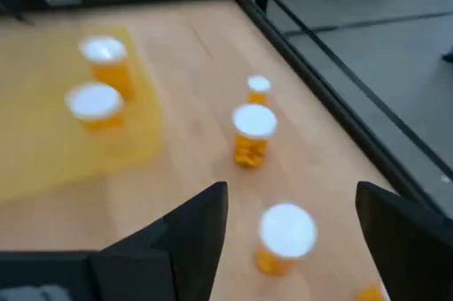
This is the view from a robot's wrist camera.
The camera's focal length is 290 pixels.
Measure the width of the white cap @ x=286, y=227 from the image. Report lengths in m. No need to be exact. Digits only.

0.05

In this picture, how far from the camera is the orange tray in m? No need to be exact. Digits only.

0.31

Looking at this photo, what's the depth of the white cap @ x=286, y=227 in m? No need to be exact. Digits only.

0.23

